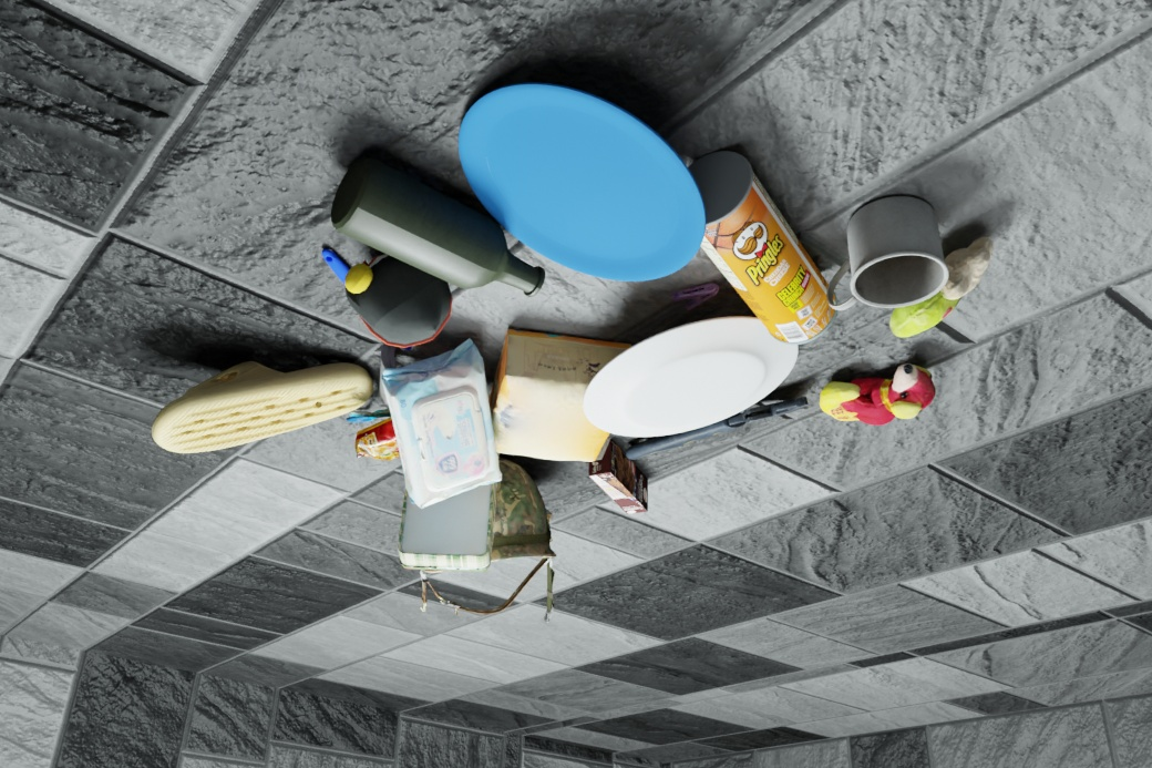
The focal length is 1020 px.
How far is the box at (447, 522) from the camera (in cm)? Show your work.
Opposite edges: (400, 527), (492, 527)
Actual span: about 11.6 cm
Apparent span = 492 - 400 = 92 px
Distance = focal length * actual span / apparent span = 1020 * 11.6 / 92 = 128.6 cm
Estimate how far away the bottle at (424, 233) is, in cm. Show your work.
Opposite edges: (339, 184), (544, 280)
Actual span: about 20.9 cm
Apparent span = sqrt((544 - 339)^2 + (280 - 184)^2) = 226 px
Distance = focal length * actual span / apparent span = 1020 * 20.9 / 226 = 94.3 cm
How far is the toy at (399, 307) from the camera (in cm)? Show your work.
Opposite edges: (346, 292), (438, 335)
Actual span: about 10.1 cm
Apparent span = sqrt((438 - 346)^2 + (335 - 292)^2) = 102 px
Distance = focal length * actual span / apparent span = 1020 * 10.1 / 102 = 101.0 cm
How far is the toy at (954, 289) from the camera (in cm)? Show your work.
Opposite edges: (992, 240), (897, 337)
Actual span: about 12.8 cm
Apparent span = sqrt((992 - 897)^2 + (337 - 240)^2) = 136 px
Distance = focal length * actual span / apparent span = 1020 * 12.8 / 136 = 96.0 cm
